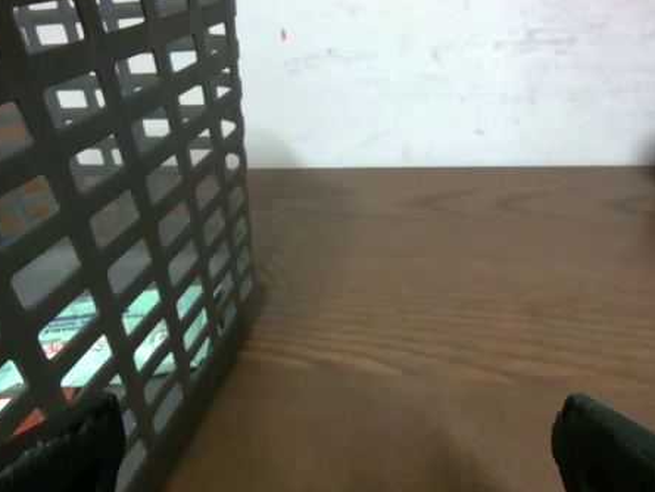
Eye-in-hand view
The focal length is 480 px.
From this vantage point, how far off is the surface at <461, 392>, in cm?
30.1 centimetres.
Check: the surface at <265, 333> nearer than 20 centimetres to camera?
No.
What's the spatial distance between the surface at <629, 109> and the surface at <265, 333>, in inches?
18.6 inches.
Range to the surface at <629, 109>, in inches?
20.8 inches.
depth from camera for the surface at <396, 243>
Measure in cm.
45.8 centimetres.
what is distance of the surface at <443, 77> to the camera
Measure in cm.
55.3 centimetres.
